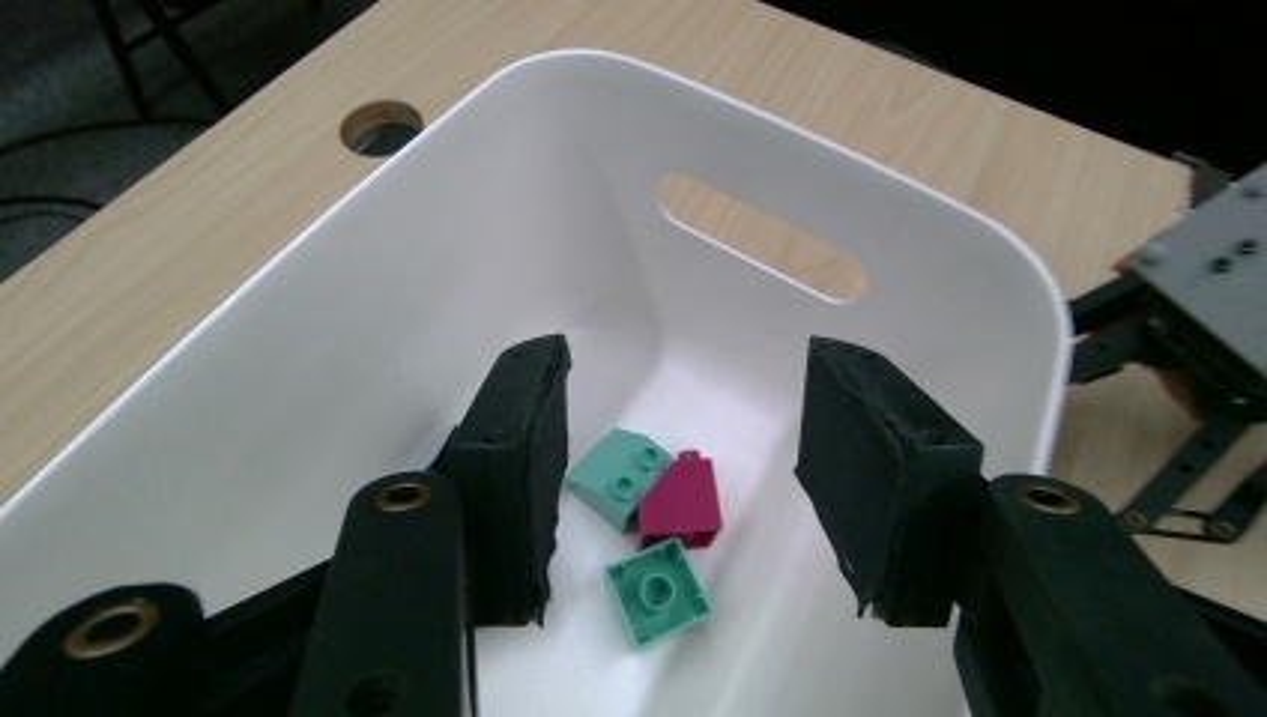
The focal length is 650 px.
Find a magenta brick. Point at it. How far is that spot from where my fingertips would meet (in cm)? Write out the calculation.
Where the fingertips would meet: at (692, 395), depth ≈ 11.2 cm
Magenta brick: at (682, 497), depth ≈ 25.4 cm
Forward = object depth − fingertip depth = 25.4 − 11.2 = 14.2 cm
Right of the fingertips ≈ 1.0 cm
Down from the fingertips ≈ 4.9 cm
Distance = √(forward² + right² + down²) = √(14.2² + 1.0² + 4.9²) = 15.1 cm
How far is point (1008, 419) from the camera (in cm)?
17.0
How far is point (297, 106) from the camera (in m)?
0.40
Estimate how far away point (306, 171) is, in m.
0.38
